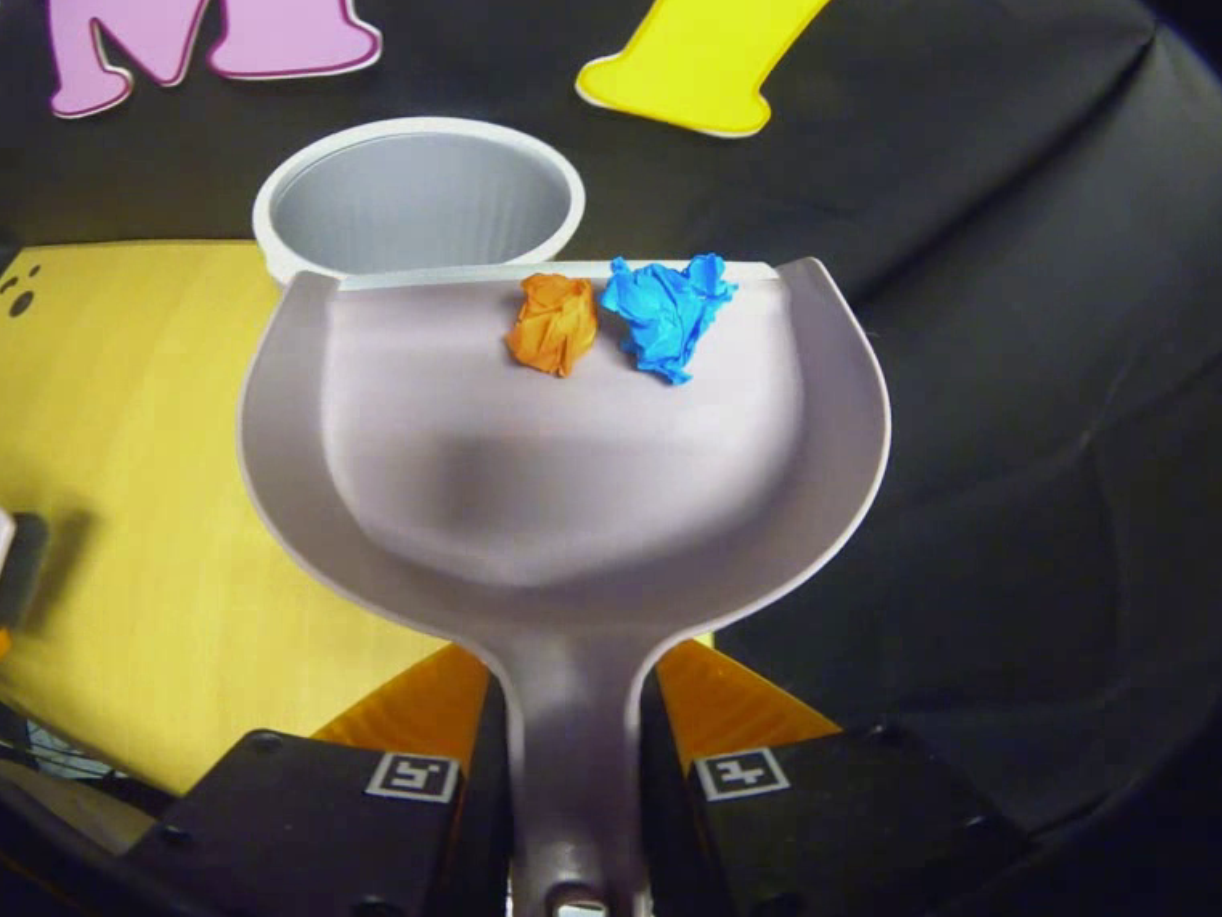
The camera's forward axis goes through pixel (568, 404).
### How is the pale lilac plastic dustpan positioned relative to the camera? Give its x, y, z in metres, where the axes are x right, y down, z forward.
(-0.001, 0.032, 0.168)

